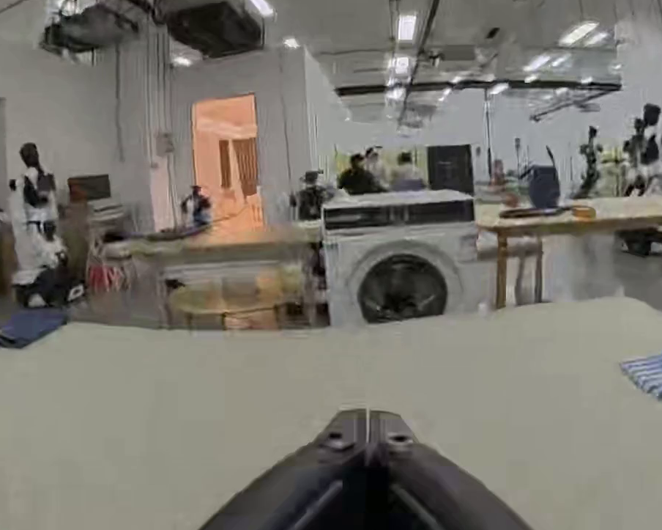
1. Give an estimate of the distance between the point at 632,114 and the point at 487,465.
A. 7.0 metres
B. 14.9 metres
A. 7.0 metres
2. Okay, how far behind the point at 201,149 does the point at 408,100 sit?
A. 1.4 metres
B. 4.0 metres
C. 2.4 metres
A. 1.4 metres
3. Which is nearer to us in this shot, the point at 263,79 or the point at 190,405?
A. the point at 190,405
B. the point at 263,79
A. the point at 190,405
